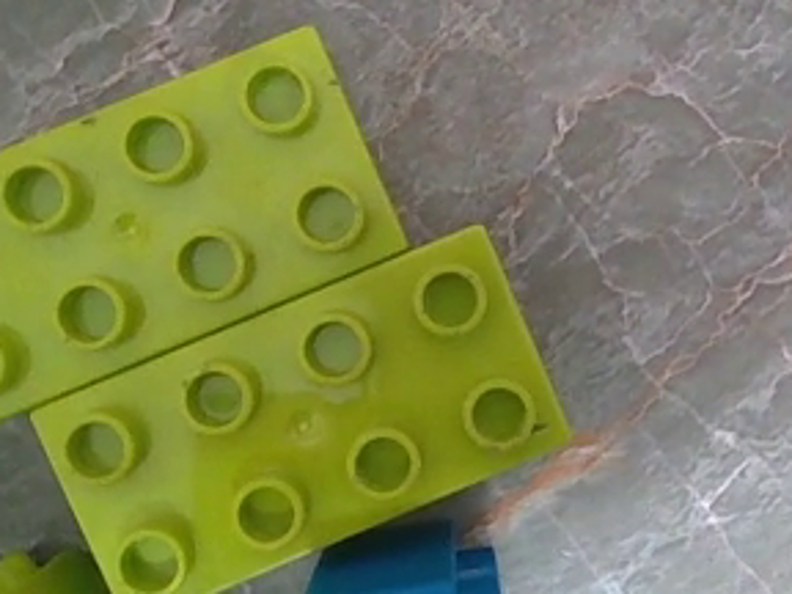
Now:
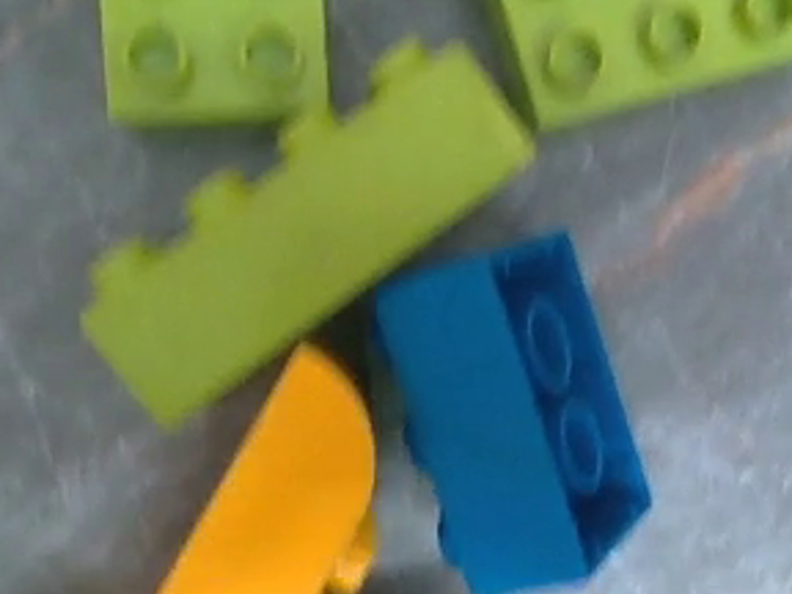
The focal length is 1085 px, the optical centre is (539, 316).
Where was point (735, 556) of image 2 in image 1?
out of view
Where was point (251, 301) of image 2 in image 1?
out of view
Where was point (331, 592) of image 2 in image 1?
out of view
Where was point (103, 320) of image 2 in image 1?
out of view
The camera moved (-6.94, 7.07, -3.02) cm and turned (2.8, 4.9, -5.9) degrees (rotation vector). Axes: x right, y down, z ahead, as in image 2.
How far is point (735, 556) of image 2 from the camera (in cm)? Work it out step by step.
Match in image 1: out of view, so can't triangulate
Depth by eye ≈ 19.1 cm
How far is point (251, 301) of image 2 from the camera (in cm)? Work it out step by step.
Match in image 1: out of view, so can't triangulate
Depth by eye ≈ 14.6 cm
